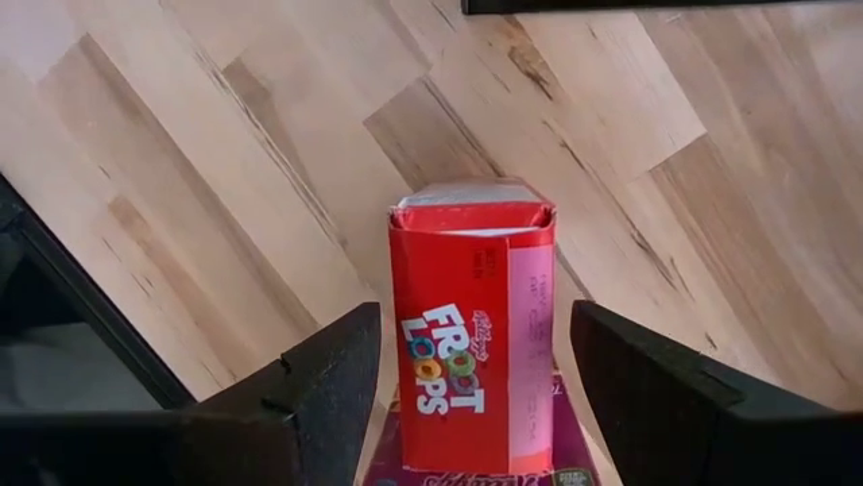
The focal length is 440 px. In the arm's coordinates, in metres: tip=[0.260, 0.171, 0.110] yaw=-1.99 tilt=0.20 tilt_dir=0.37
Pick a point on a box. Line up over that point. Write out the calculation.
Box: pixel (472, 228)
Going straight down, the gripper lands at: (481, 318)
Offset right in the picture ≈ -0.003 m
Offset up in the picture ≈ 0.023 m
Picture right, in the arm's axes = (cos(yaw), sin(yaw)) = (cos(-1.99), sin(-1.99)) = (-0.407, -0.913)
Picture up, in the arm's axes = (-sin(yaw), cos(yaw)) = (0.913, -0.407)
Move = offset right × picture right + offset up × picture up = -0.003 × (-0.407, -0.913) + 0.023 × (0.913, -0.407) = (0.022, -0.007) m
Goal = tip + move = (0.260, 0.171) + (0.022, -0.007) = (0.282, 0.164) m
Distance to move = √(0.022² + (-0.007)²) = 0.023 m
Already lined up (within 0.02 m)? 0.023 ≥ 0.02, so no
